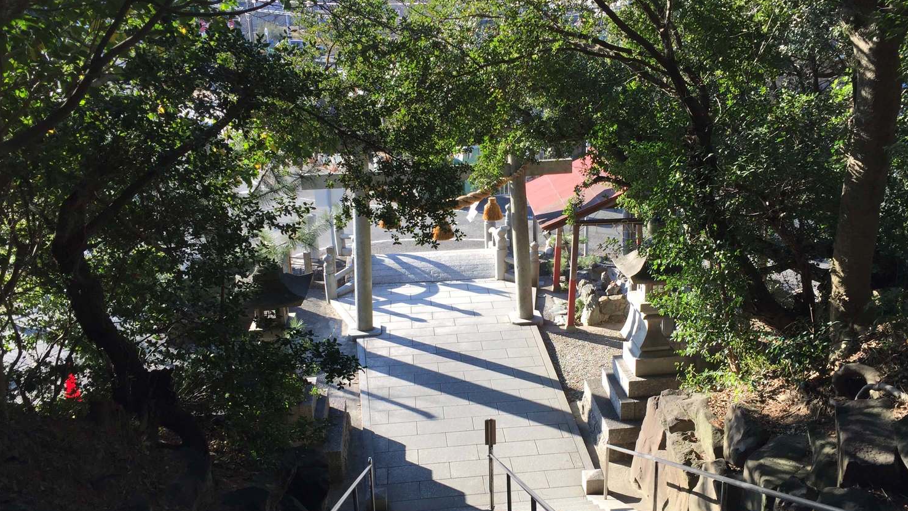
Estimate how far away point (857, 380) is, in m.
5.691
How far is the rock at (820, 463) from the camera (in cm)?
477.7
